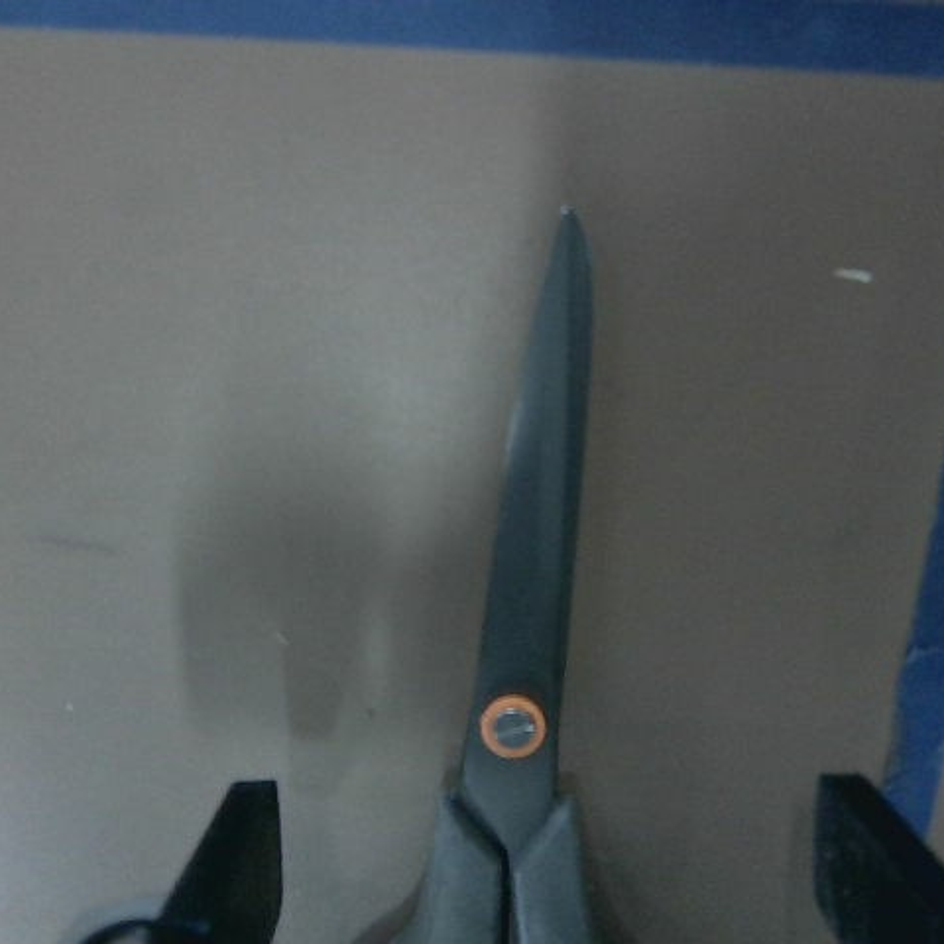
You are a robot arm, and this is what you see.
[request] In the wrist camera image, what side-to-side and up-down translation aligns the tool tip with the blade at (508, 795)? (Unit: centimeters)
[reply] left 0.6 centimeters and up 0.3 centimeters
